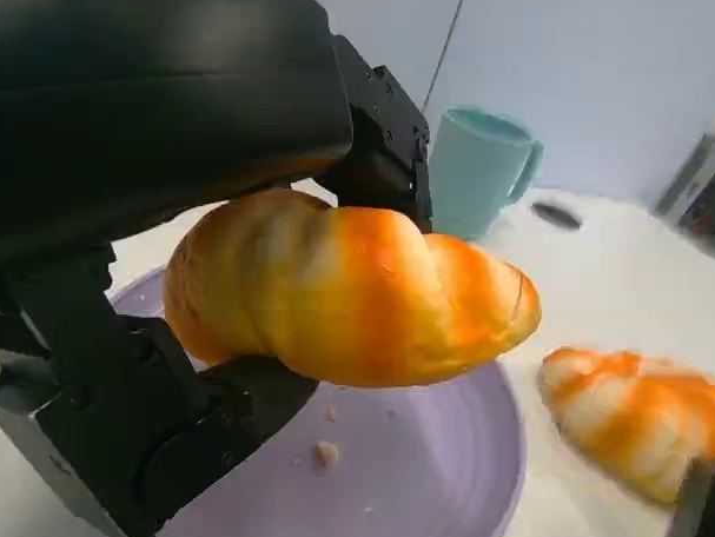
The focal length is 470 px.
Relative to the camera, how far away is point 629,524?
22.7 centimetres

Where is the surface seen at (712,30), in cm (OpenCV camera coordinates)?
(39.3, -26.6, 51.1)

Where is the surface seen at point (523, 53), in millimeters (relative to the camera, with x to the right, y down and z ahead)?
(175, -227, 487)

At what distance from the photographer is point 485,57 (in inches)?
18.94

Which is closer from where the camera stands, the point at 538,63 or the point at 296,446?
the point at 296,446

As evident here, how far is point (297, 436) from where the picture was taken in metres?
0.220

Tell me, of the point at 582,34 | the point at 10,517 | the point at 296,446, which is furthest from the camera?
the point at 582,34

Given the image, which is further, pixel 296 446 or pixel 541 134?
pixel 541 134

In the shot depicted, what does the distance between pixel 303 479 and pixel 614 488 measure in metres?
0.168

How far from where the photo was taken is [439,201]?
1.341 feet

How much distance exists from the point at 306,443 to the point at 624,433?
0.163m

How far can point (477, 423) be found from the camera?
0.809ft

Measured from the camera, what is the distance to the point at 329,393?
24.7cm

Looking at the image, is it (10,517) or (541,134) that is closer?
(10,517)

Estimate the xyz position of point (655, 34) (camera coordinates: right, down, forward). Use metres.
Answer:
(0.326, -0.257, 0.503)

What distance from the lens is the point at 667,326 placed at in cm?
41.0

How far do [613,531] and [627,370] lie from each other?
0.090 metres

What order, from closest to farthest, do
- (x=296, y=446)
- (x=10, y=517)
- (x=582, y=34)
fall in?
(x=10, y=517) < (x=296, y=446) < (x=582, y=34)

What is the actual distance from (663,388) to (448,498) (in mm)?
135

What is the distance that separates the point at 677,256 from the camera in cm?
56.8

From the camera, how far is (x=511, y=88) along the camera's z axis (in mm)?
512

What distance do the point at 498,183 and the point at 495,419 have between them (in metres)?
0.224

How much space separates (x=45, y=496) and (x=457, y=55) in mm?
482
